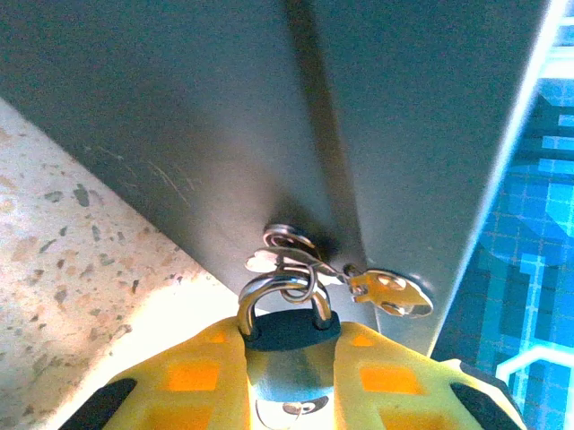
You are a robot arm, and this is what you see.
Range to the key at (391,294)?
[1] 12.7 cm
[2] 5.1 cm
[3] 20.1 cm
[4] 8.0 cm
4
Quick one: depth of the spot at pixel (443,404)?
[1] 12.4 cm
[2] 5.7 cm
2
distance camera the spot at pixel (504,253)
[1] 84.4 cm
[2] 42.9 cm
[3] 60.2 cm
3
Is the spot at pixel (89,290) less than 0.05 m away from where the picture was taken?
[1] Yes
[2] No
2
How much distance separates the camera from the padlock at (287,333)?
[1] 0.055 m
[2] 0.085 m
2
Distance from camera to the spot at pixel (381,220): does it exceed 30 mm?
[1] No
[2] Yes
2
